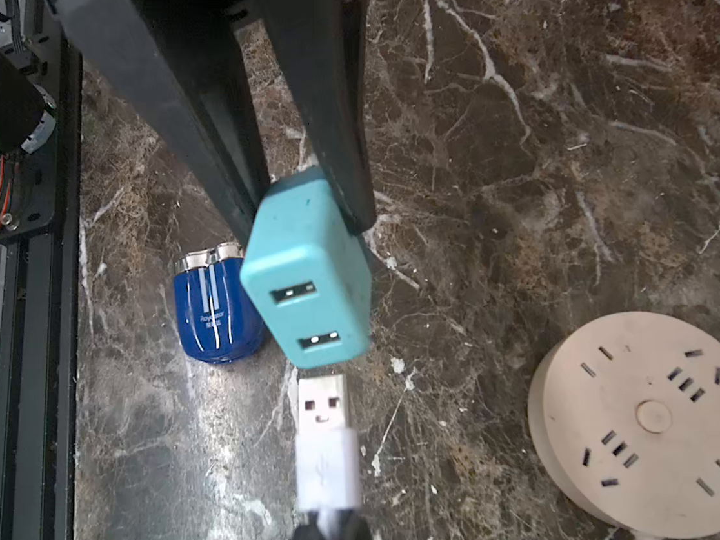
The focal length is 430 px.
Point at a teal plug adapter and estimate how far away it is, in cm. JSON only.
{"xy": [304, 265], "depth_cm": 10.7}
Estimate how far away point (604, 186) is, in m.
0.281
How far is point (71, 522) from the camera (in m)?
0.274
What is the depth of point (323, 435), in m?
0.097
